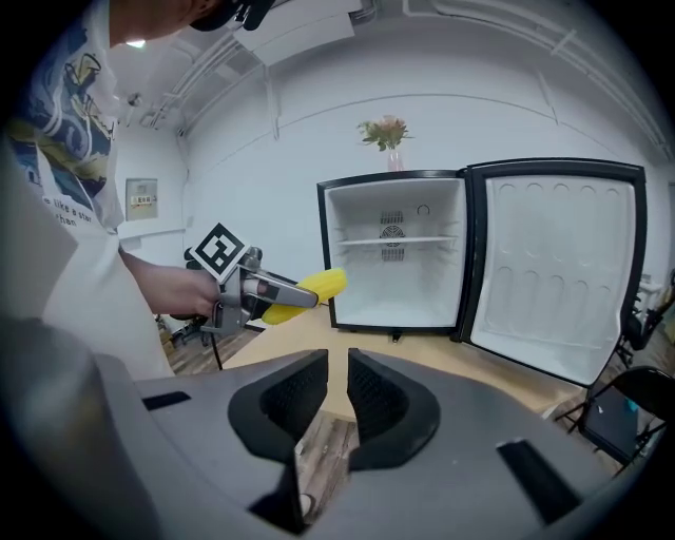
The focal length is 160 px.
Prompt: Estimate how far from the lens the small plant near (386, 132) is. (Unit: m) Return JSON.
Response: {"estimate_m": 0.450}

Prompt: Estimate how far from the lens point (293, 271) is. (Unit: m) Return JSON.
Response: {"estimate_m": 1.388}

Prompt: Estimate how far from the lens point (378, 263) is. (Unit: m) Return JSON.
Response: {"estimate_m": 0.634}

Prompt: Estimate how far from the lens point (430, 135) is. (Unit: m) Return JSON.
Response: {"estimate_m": 0.821}

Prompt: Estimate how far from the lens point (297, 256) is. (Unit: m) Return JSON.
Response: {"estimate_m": 1.340}

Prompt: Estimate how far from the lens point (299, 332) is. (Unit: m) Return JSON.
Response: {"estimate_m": 0.558}

